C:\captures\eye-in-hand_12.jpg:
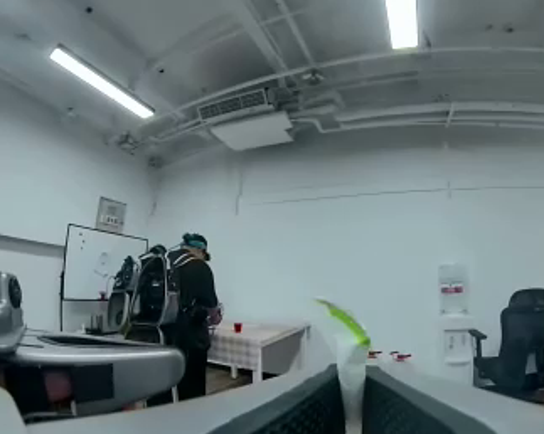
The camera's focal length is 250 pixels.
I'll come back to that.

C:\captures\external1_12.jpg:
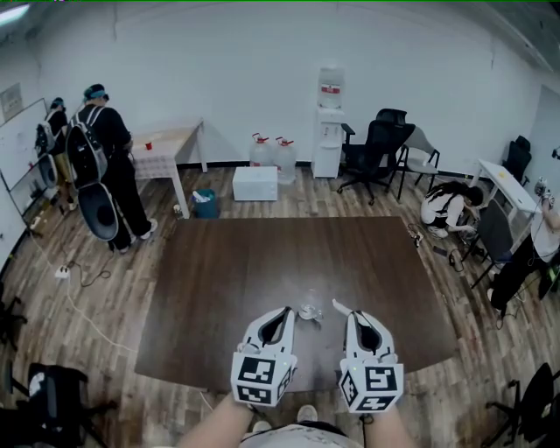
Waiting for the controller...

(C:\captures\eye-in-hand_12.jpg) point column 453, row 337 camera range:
1.85 m.
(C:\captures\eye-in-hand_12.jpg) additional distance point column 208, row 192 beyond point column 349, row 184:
1.22 m.
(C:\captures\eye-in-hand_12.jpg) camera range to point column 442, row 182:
2.52 m.
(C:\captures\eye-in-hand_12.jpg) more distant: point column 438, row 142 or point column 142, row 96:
Point column 142, row 96.
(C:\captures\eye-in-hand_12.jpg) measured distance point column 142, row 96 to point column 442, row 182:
4.31 m.
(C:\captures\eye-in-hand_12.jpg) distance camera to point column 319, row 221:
3.20 m.
